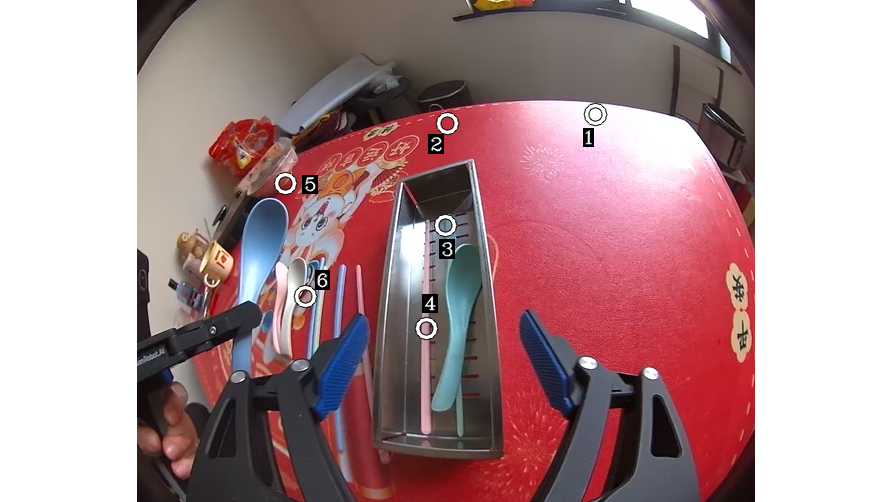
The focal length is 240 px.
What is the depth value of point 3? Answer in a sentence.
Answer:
I'd estimate 26.6cm.
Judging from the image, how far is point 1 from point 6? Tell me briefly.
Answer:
55.1cm or so.
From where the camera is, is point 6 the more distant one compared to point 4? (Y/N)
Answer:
Y
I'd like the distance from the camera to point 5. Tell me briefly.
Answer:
Looks like 56.6cm.
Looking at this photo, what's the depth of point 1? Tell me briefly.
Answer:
Approximately 29.7cm.
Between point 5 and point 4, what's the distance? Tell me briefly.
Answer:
Roughly 63.3cm in a straight line.
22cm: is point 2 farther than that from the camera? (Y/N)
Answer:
Y
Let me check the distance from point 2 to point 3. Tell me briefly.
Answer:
About 26.4cm apart.
